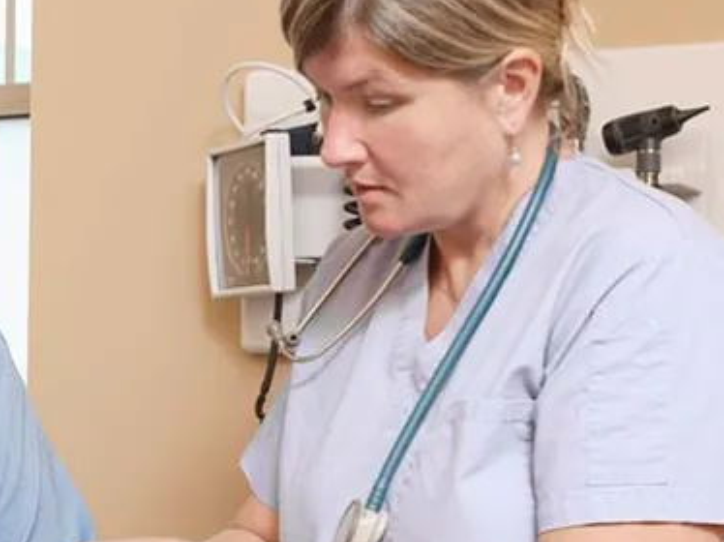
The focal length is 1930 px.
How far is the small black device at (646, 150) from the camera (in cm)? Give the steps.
Edge pixels: (603, 125), (700, 194)
Physical span ≈ 11.4 cm
Span in pixels = √((700 − 603)² + (194 − 125)²) = 119 px
Distance = focal length × physical span ÷ span in pixels = 1930 × 11.4 ÷ 119 = 184.9 cm
